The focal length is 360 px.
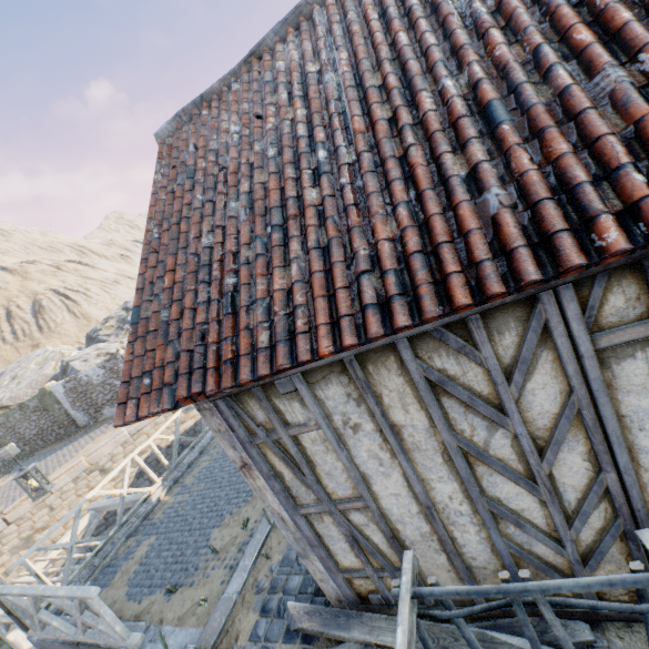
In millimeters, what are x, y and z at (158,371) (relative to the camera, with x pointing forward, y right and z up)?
(3417, -1568, -438)

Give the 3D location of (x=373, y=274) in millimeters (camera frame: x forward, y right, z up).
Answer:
(2424, 338, 345)

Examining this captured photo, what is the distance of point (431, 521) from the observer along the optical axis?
298 centimetres

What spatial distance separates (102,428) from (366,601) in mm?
19320

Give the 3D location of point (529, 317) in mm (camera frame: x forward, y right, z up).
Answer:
(2051, 1212, 41)

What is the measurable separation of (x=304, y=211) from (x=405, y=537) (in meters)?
2.99

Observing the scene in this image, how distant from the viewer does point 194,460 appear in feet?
31.1

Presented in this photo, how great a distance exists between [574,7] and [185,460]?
10.7m

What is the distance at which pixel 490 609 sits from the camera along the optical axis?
2.57 meters

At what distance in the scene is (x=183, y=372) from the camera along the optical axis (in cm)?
319

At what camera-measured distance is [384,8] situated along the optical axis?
3284mm

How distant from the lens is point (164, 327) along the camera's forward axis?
143 inches

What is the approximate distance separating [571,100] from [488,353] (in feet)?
5.02

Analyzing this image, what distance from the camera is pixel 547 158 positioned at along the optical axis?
199 cm

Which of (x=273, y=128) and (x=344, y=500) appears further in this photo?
(x=273, y=128)

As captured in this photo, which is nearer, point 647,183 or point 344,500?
point 647,183

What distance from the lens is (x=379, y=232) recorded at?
2440 mm

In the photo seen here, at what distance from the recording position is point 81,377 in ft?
66.5

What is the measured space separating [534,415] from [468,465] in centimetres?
64

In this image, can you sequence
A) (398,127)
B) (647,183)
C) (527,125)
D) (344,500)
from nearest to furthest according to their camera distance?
(647,183), (527,125), (398,127), (344,500)

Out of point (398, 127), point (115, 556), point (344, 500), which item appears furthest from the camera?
point (115, 556)

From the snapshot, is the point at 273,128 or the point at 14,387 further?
the point at 14,387

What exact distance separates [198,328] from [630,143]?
326cm
